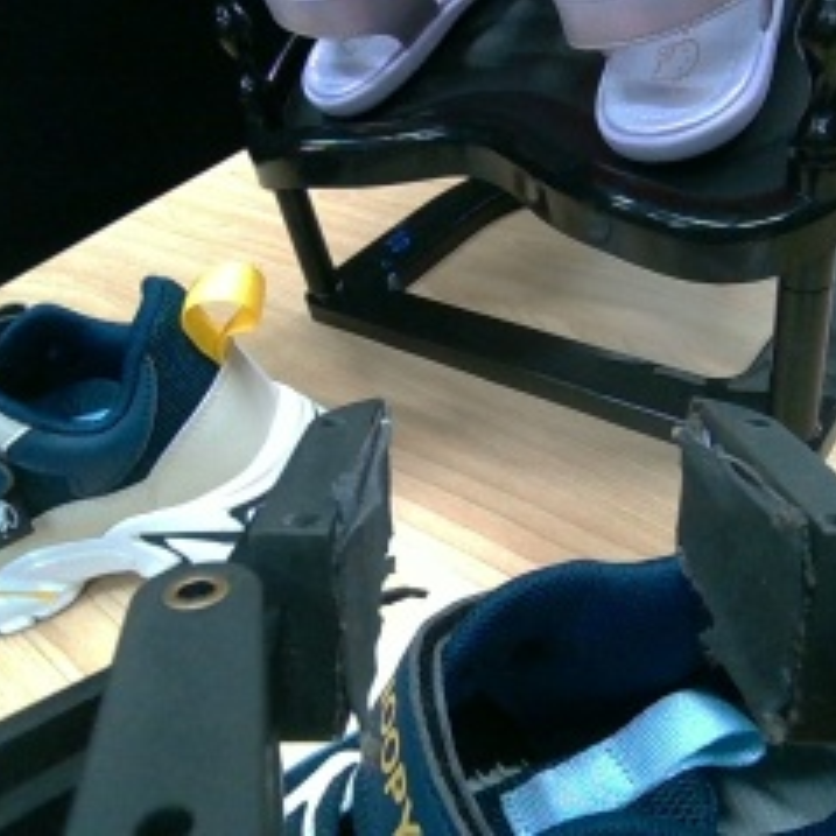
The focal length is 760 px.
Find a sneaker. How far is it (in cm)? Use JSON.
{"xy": [92, 459], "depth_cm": 25.5}
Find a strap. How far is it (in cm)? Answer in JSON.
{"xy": [690, 732], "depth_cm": 15.7}
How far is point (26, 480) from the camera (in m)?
0.258
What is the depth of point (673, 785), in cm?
15.5
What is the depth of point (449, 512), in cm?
29.0
